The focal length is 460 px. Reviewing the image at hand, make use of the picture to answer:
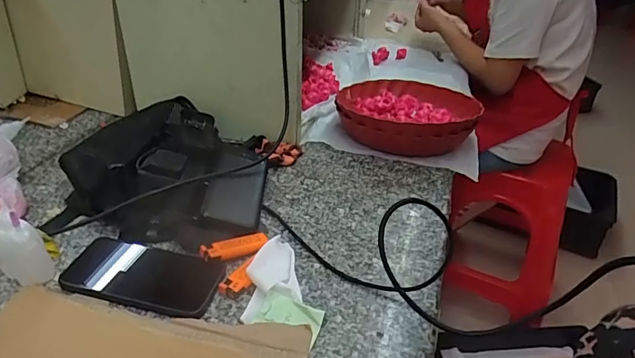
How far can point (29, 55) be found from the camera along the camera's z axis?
2.734ft

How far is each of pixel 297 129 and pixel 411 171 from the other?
0.197 meters

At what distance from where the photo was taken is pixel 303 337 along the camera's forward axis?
1.465ft

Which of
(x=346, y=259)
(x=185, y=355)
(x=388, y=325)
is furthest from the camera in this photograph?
(x=346, y=259)

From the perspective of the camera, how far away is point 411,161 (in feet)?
2.470

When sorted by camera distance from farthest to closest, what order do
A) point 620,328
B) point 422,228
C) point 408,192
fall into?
point 408,192 → point 422,228 → point 620,328

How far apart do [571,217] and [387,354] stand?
1.522 m

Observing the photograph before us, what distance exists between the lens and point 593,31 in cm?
107.1

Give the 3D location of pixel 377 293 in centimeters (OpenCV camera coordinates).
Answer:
(6.6, 12.6, 50.7)

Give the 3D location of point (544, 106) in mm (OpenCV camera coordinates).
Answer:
(551, -176, 1120)

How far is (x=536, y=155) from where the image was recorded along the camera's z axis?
1221 millimetres

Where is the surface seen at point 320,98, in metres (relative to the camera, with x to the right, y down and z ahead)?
(0.006, -0.157, 0.894)

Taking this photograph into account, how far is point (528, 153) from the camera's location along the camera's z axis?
1208 millimetres

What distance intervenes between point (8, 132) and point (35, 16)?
0.211 m

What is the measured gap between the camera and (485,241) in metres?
1.718

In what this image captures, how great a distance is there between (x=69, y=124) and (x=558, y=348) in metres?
1.366

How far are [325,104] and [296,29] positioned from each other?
21.5cm

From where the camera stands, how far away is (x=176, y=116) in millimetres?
707

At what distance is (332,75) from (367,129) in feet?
0.969

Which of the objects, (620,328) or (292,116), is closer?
(620,328)

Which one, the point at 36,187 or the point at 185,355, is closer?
the point at 185,355

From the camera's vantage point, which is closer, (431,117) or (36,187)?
(36,187)

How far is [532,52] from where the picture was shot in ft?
3.482
